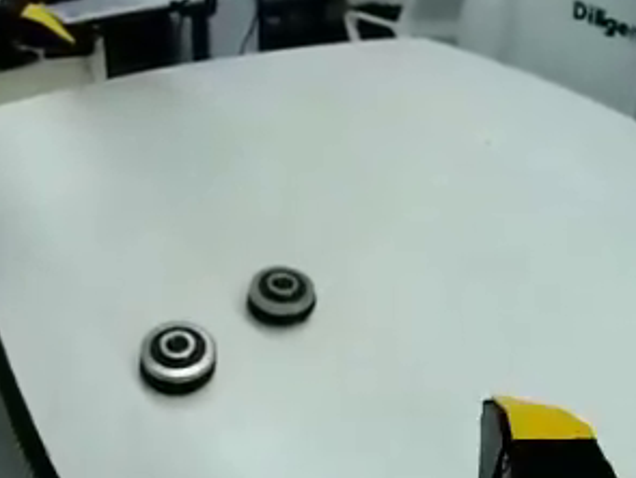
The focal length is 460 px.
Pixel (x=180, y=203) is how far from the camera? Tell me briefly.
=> I'd estimate 0.378 m.
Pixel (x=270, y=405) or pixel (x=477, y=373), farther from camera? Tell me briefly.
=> Pixel (x=477, y=373) is further.
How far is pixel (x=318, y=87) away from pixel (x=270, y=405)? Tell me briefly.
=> approx 0.559 m
